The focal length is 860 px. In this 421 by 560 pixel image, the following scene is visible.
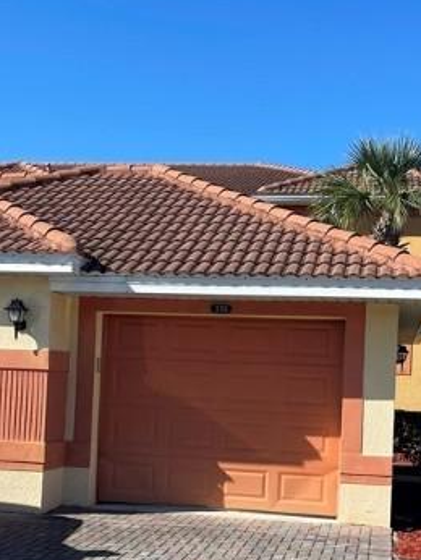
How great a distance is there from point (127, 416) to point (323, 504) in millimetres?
2830

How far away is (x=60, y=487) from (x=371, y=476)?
156 inches

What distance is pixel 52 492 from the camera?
34.8 feet

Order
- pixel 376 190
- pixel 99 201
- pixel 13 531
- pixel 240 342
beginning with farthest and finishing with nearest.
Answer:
pixel 376 190, pixel 99 201, pixel 240 342, pixel 13 531

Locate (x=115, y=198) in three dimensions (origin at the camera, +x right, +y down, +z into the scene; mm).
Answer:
(-1479, -1257, 13639)

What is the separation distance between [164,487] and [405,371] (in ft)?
41.3

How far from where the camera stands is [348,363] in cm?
1043

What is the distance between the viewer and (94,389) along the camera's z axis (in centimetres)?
1121

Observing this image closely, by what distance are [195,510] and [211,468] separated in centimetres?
59

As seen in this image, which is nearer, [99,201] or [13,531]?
[13,531]

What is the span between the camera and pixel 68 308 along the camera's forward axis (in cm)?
1104

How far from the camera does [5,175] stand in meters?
14.3

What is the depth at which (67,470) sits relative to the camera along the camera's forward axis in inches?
432

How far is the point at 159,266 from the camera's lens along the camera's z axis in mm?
10680

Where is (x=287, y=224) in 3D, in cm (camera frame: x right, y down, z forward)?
(107, -76, 1202)

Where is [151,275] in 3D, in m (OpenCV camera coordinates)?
(-0.72, -0.04, 10.48)

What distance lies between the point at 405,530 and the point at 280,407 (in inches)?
87.4

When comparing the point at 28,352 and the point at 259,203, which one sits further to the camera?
the point at 259,203

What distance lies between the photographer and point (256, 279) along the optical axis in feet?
33.7

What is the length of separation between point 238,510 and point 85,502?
2.01 metres

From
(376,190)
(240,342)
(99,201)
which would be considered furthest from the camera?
(376,190)

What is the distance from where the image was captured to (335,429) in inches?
420
